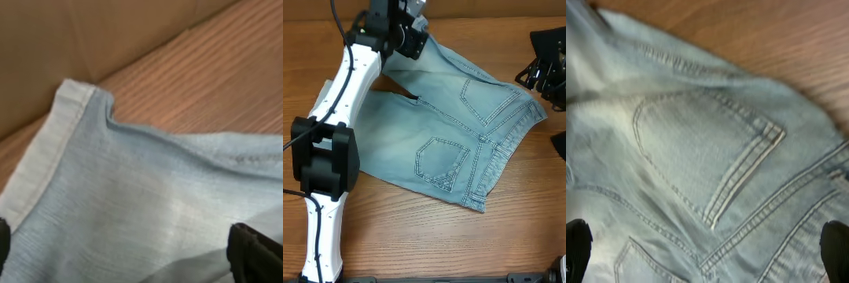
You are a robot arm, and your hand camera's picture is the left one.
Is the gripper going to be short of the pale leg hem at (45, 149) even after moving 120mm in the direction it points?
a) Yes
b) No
a) Yes
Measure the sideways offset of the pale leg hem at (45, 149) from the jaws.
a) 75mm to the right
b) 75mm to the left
b) 75mm to the left
